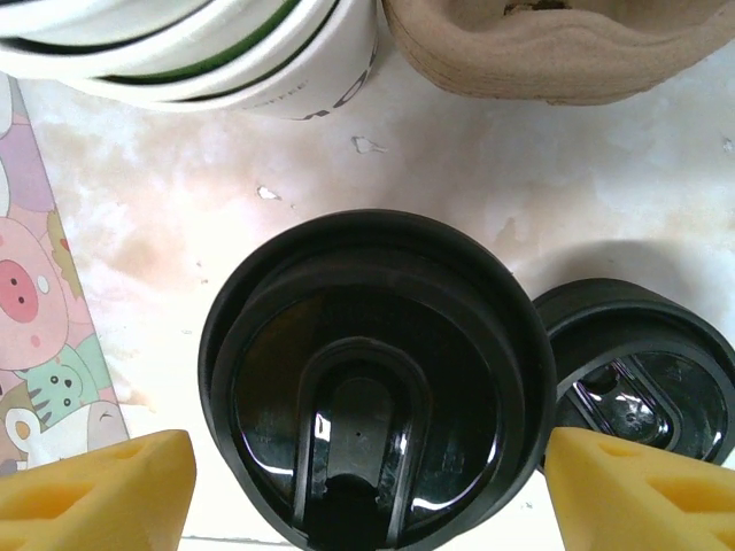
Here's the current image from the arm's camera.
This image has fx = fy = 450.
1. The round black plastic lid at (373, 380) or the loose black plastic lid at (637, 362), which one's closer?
the round black plastic lid
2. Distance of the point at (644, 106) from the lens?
approximately 18.7 centimetres
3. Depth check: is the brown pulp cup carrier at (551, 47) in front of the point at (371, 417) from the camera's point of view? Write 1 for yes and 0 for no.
0
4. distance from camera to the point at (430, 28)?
approximately 12.0 centimetres
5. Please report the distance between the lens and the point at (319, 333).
approximately 9.4 centimetres
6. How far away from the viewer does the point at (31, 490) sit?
approximately 6.9 centimetres
